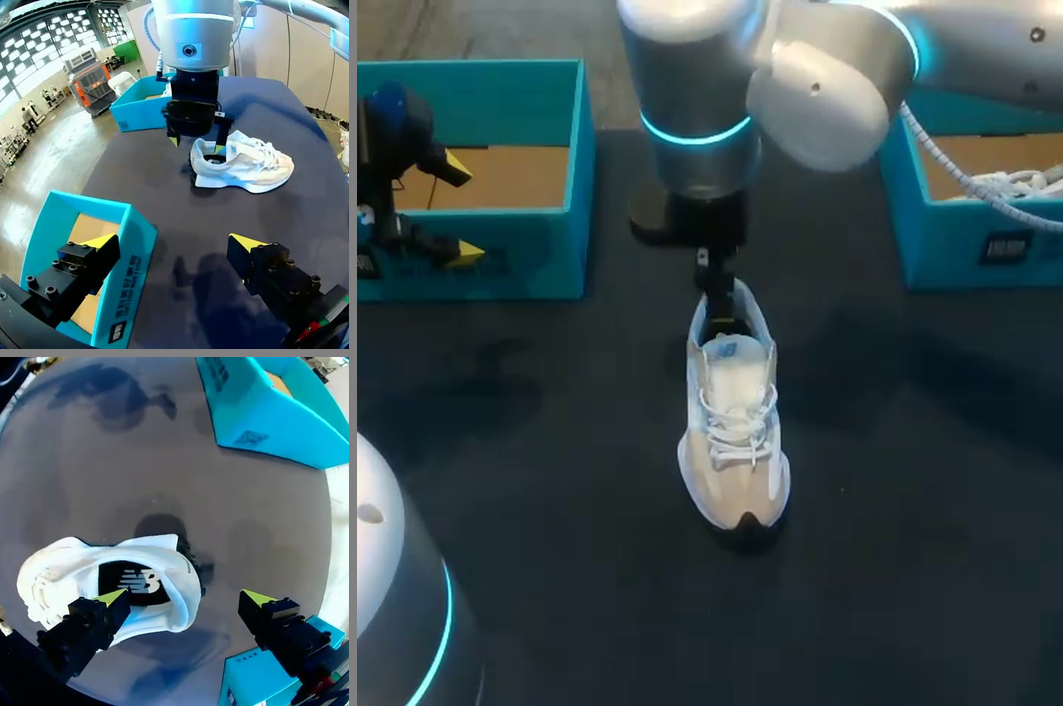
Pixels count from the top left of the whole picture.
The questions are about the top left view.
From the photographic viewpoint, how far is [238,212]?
34.0cm

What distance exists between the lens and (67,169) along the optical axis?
2.063m

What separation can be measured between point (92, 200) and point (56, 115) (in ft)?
22.889

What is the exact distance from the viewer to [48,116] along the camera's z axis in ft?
17.861

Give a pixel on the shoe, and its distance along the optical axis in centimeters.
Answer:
(242, 163), 31.5 centimeters

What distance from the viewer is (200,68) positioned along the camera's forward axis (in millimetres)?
150

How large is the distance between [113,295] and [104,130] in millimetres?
2727

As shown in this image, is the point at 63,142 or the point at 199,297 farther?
the point at 63,142

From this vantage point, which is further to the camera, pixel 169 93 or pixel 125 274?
pixel 169 93

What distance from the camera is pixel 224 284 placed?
9.74 inches

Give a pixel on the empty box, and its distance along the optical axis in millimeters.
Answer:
(128, 240), 236 millimeters

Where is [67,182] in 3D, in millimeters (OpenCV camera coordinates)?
(-1565, 102, 1850)

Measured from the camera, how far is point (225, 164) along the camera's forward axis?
32.4 centimetres

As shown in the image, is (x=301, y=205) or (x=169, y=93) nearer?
(x=301, y=205)

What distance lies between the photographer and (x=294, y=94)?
636 millimetres

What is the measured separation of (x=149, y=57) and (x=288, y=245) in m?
2.863

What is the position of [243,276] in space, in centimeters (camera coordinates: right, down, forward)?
(4.5, 6.6, 7.7)

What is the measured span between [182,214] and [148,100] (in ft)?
1.357

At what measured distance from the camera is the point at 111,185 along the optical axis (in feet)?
1.587
